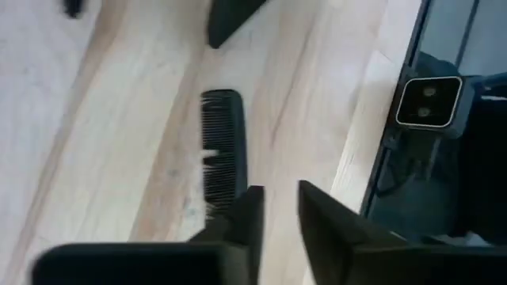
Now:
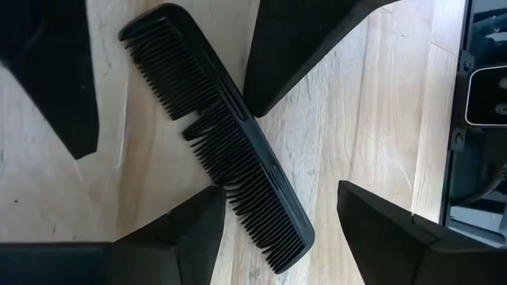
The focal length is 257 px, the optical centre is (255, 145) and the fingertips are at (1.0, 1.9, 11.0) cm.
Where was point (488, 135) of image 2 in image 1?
[413, 135]
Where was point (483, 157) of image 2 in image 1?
[406, 153]
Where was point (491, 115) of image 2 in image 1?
[415, 116]
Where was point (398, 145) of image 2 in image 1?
[328, 122]
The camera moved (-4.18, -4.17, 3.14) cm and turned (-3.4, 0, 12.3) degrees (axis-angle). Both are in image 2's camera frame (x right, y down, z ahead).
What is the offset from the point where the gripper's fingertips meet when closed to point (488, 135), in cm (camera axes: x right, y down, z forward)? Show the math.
Match in image 1: (413, 135)
Lens distortion: small
Corrected for the turn = (413, 135) rotated by (3.4, 0, -12.3) degrees = (407, 86)
Parallax in x = 407 − 488 = -81 px
Pixels from centre = 407 − 255 = 152 px
Depth = (focal length × move right − pixels from centre × move ahead) / parallax = (257 × (-4.18) − 152 × 3.14) / (-81) = (-1074.26 − 477.28) / (-81) = -1551.54 / (-81) = 19.2 cm
Right of the camera ≈ 17.6 cm
Down from the camera ≈ -0.7 cm
Offset = (right, down, depth) − fingertips = (17.6, -0.7, 19.2) − (1.0, 1.9, 11.0) = (16.6, -2.6, 8.2) cm
If I closed now, would that point be between the fingertips? no
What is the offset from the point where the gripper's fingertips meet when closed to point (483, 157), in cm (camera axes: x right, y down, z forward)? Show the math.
Match in image 1: (406, 153)
Lens distortion: small
Corrected for the turn = (406, 153) rotated by (3.4, 0, -12.3) degrees = (403, 105)
Parallax in x = 403 − 483 = -80 px
Pixels from centre = 403 − 255 = 148 px
Depth = (focal length × move right − pixels from centre × move ahead) / parallax = (257 × (-4.18) − 148 × 3.14) / (-80) = (-1074.26 − 464.72) / (-80) = -1538.98 / (-80) = 19.2 cm
Right of the camera ≈ 17.3 cm
Down from the camera ≈ 1.0 cm
Offset = (right, down, depth) − fingertips = (17.3, 1.0, 19.2) − (1.0, 1.9, 11.0) = (16.3, -0.9, 8.2) cm
If I closed now, would that point be between the fingertips? no
